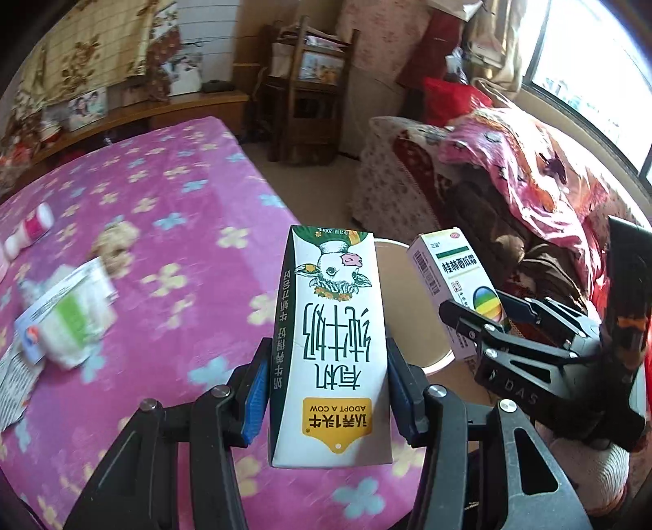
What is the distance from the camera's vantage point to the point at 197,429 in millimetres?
55

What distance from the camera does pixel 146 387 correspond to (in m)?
0.152

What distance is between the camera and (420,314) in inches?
20.26

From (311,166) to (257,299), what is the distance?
53.49 inches

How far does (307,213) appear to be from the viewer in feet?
3.565

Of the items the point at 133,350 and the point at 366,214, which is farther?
the point at 366,214

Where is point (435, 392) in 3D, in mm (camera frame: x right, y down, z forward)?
(37, 38, 72)

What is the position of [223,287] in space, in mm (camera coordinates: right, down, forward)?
(-101, 7, 233)

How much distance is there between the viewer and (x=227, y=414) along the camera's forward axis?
68mm

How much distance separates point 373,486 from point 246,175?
44.0 centimetres

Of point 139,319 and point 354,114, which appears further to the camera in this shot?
point 354,114

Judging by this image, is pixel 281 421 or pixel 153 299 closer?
pixel 281 421

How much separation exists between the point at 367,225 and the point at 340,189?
389mm

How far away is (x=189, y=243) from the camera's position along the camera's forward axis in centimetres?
25.9

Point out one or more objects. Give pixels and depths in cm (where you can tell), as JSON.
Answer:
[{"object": "milk carton", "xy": [332, 338], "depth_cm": 10.0}, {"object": "brown crumpled wad", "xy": [116, 246], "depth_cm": 19.8}, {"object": "desk", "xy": [162, 183], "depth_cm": 32.5}, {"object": "printed wrapper", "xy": [12, 383]}, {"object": "small white-and-pink bottle", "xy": [29, 234]}, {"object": "crumpled white-and-green packet", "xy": [69, 321]}]

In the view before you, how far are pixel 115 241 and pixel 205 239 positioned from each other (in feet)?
0.363

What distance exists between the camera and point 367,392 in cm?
9.0

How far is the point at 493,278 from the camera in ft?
1.714
